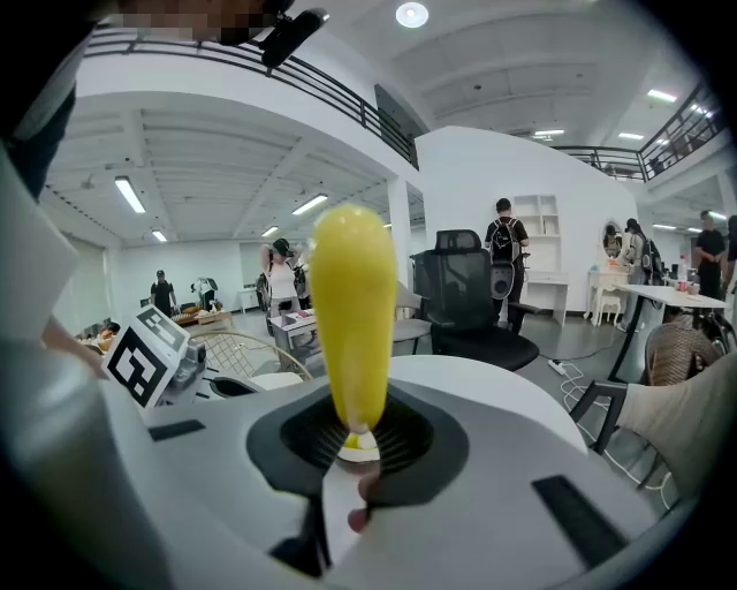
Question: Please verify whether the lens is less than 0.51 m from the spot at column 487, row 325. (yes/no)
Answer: No

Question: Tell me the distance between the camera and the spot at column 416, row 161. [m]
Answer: 3.19 m

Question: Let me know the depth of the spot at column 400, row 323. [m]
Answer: 1.38 m

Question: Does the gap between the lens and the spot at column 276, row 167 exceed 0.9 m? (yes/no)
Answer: Yes

